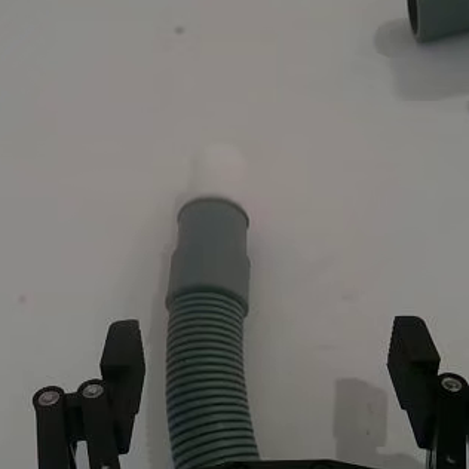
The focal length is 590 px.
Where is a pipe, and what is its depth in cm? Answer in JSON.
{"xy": [211, 388], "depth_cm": 18.4}
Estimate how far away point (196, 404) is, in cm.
18.1
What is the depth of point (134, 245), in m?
0.267
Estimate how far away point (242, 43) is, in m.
0.325
